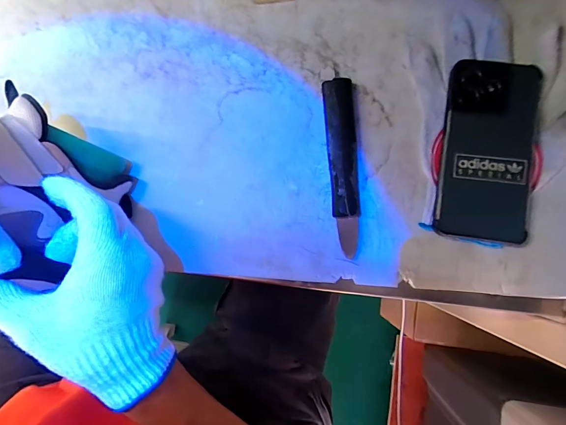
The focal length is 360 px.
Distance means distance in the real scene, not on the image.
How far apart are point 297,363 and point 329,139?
0.934 feet

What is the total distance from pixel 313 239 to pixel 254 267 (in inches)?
2.44

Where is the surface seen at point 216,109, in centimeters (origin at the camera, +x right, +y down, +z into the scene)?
(-6.5, -10.1, 35.0)

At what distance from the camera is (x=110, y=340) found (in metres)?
0.248

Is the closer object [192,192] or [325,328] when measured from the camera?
[192,192]

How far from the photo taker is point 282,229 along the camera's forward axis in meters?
0.341

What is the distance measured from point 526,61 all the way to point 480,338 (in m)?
0.502

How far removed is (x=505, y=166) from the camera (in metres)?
0.318

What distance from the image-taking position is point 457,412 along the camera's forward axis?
725 millimetres

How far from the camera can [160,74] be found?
35.2 centimetres

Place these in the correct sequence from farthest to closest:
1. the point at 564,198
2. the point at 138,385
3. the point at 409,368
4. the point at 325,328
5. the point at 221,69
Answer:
1. the point at 409,368
2. the point at 325,328
3. the point at 221,69
4. the point at 564,198
5. the point at 138,385

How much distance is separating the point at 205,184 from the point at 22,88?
203 mm

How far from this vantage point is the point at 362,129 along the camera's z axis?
1.142 ft

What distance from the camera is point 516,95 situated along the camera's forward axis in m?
0.321

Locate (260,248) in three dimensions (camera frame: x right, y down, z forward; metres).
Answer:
(-0.022, 0.034, 0.340)

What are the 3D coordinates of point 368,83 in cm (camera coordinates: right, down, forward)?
(8.3, -12.6, 34.8)

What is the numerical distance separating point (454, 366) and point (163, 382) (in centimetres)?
70.1

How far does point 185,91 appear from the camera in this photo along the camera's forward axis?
352 mm

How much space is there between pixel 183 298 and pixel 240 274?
0.779 metres

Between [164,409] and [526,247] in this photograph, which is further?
[526,247]

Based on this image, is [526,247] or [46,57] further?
[46,57]

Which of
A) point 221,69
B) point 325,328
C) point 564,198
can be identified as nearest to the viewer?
point 564,198

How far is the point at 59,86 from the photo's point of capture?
0.351m
